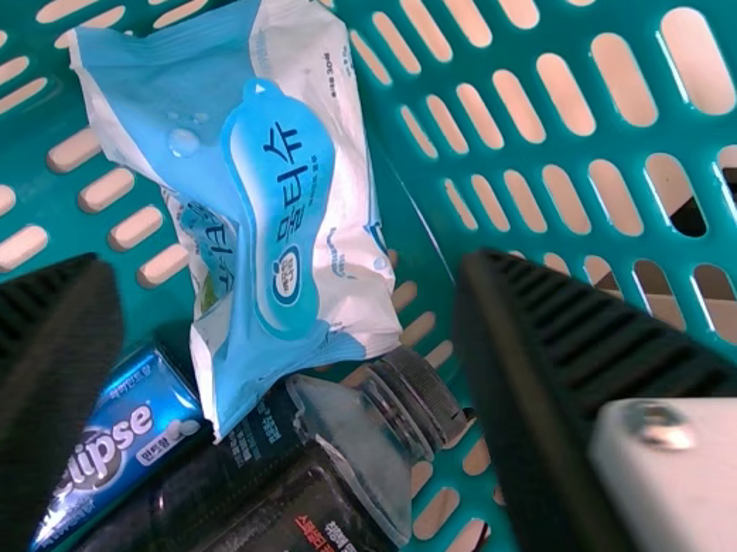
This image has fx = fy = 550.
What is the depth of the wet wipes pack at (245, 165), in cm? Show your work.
Physical span ≈ 12.7 cm
Endpoints: (198, 14), (310, 367)
Span in the image = sqrt((310 - 198)^2 + (367 - 14)^2) = 370 px
Depth = focal length * physical span / span in the image = 550 * 12.7 / 370 = 18.9 cm
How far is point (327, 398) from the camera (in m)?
0.196
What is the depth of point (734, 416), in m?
0.064
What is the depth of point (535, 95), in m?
0.160
